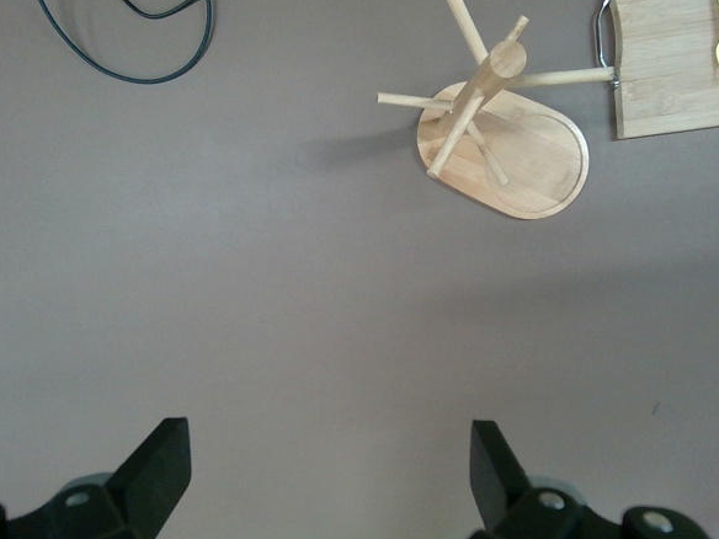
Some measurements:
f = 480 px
what depth is the point at column 467, row 185 at
596 mm

Work out how far the point at column 447, row 447 is from the camera's viewpoint.
656 mm

What's the range from the camera to the point at column 504, row 369?
637 mm

The point at column 467, row 185 from the point at column 590, row 336, distance?
260 mm

What depth would a depth sensor at the camera report for the point at column 590, row 336?
627 mm

Is the gap between the camera and the point at column 378, row 453 smaller than 2000 mm? (yes/no)
Yes

How far is the point at column 539, row 263 from where the picture was taken?
617 mm

What's the distance from my viewpoint to the point at column 395, row 236?
620 mm

